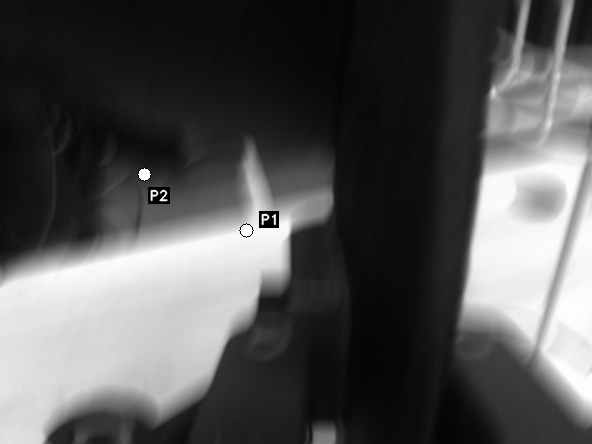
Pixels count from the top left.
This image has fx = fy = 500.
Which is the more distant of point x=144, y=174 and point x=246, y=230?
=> Point x=144, y=174
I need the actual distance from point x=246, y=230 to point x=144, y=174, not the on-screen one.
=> 1.549 m
